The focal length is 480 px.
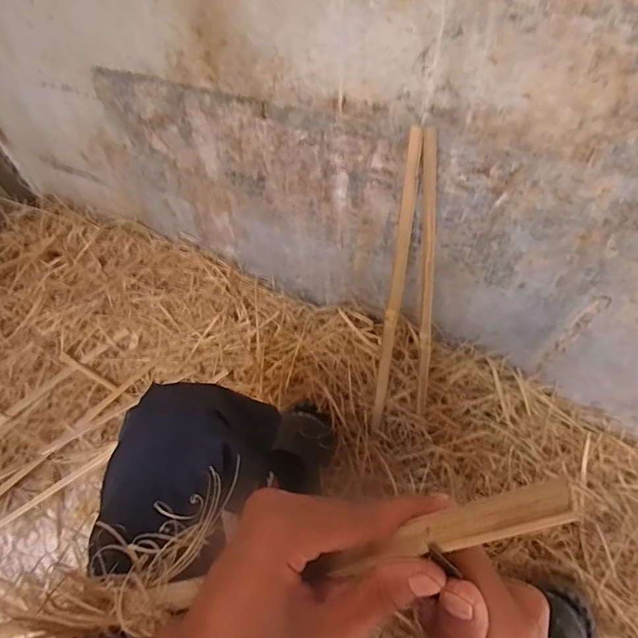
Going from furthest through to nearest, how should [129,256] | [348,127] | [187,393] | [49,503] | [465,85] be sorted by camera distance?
[129,256], [49,503], [348,127], [465,85], [187,393]

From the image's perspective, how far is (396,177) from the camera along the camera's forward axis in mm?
681

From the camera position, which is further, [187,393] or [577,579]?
[577,579]

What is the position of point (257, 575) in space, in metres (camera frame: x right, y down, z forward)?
(-0.029, 0.121, 0.224)

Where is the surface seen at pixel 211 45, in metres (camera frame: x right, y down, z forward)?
(-0.141, -0.360, 0.624)

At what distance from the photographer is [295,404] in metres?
0.995

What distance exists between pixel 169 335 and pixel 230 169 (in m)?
0.441

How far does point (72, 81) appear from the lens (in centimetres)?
78.7

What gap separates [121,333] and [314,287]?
45.8 cm

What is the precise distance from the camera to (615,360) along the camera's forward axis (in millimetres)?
802

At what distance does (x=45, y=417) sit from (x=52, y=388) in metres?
0.062

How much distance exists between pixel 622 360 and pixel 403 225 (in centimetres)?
45.5

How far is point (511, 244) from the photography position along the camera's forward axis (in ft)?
2.269

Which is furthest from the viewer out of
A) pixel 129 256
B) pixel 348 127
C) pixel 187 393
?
pixel 129 256

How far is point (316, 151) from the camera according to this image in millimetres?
699

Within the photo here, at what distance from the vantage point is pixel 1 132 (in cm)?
100.5

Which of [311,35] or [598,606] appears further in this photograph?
[598,606]

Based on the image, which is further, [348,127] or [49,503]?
[49,503]

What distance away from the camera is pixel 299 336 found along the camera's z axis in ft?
3.308

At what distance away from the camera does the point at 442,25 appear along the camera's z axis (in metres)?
0.496

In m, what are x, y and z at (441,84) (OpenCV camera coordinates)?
(0.142, -0.270, 0.547)

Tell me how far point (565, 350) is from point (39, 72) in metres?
1.021

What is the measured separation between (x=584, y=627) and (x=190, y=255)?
0.986 metres
